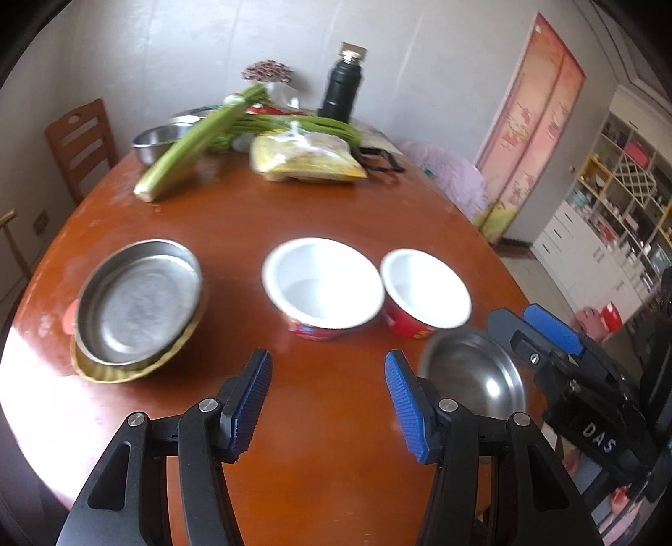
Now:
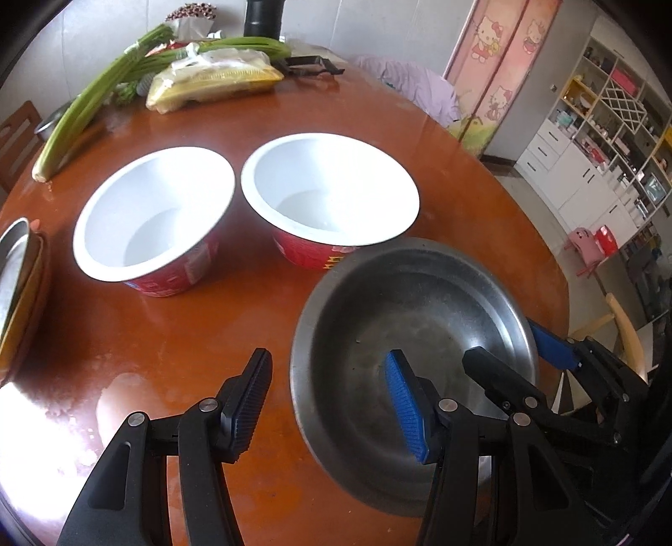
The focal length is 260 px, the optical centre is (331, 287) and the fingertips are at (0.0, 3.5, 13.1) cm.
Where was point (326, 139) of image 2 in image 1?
[417, 255]
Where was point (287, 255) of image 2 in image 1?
[393, 324]
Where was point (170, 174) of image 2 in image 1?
[321, 259]
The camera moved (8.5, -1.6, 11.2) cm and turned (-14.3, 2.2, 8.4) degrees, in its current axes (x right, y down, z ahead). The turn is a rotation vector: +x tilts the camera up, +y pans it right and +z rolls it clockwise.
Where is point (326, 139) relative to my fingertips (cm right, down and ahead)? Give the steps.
Same point in image 1: (417, 255)
Lens distortion: too large to triangulate
Estimated depth ≈ 16.9 cm
Right of the camera ≈ -0.4 cm
Down from the camera ≈ -10.9 cm
Offset = (right, down, depth) − fingertips = (-0.4, -10.9, 16.9) − (0.0, 3.5, 13.1) = (-0.4, -14.4, 3.8) cm
Between the fingers? no
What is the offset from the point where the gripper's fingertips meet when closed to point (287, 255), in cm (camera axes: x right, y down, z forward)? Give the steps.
Same point in image 1: (393, 324)
Lens distortion: small
With the camera's turn undone = (393, 324) rotated by (14.3, -2.2, -8.4) degrees = (382, 250)
Disparity in x = 382 − 287 = 95 px
Pixels from centre = 382 − 331 = 51 px
Depth = (focal length × move right − pixels from centre × move ahead) / disparity = (260 × 8.5 − 51 × 11.2) / 95 = (2210 − 571.2) / 95 = 1638.8 / 95 = 17.3 cm
Right of the camera = (x − centre x) × depth / focal length = (287 − 331) × 17.3 / 260 = -2.9 cm
Down from the camera = (y − centre y) × depth / focal length = (255 − 287) × 17.3 / 260 = -2.1 cm
Offset = (right, down, depth) − fingertips = (-2.9, -2.1, 17.3) − (0.0, 3.5, 13.1) = (-2.9, -5.6, 4.2) cm
Between the fingers? no
